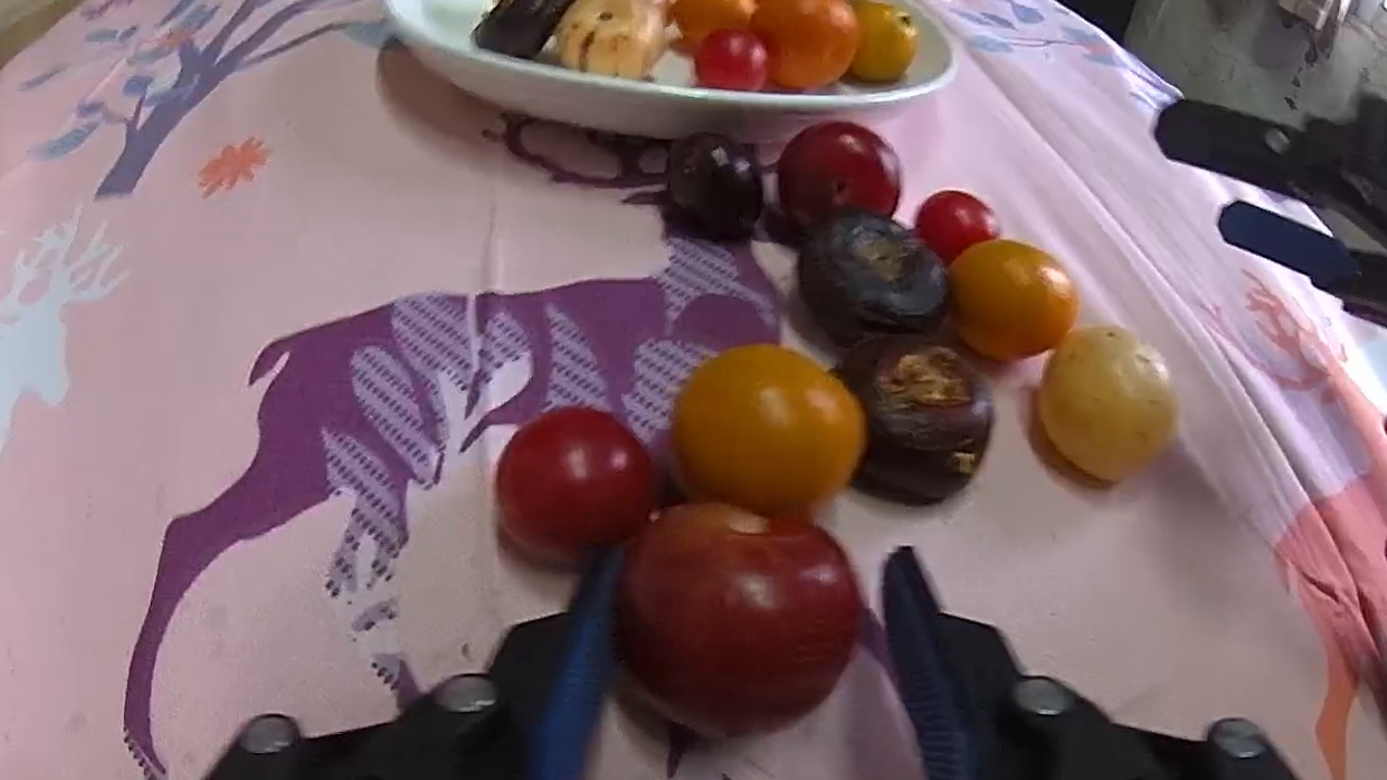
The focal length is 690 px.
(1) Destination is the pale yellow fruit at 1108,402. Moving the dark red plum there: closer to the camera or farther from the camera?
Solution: Farther
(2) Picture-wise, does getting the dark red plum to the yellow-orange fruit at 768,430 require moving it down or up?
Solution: Up
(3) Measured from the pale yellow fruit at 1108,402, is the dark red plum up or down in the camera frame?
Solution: Down
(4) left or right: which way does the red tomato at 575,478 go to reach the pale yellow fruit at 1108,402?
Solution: Right
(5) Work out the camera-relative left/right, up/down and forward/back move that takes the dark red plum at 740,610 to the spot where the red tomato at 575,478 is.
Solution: 1.2 inches to the left; 0.6 inches up; 0.8 inches forward
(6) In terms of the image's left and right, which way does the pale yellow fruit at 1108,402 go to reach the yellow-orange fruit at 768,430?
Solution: Left
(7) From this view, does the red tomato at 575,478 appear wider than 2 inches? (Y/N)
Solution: N
